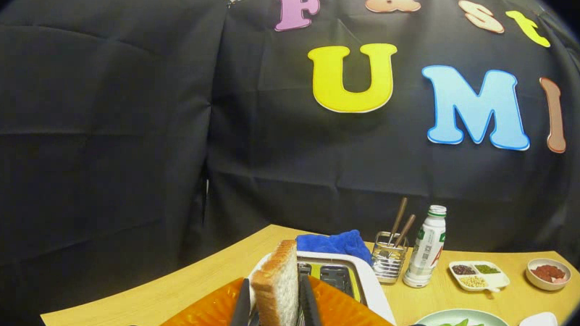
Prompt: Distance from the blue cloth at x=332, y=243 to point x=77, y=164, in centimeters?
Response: 77.8 centimeters

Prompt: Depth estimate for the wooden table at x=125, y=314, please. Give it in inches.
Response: 8.7 inches

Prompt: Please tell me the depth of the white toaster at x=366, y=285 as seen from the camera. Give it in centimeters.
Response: 17.1 centimeters

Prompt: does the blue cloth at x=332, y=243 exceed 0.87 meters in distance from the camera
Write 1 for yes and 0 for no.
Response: 0

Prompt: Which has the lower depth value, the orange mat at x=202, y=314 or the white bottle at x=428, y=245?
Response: The orange mat

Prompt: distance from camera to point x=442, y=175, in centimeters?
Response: 60.5 centimeters

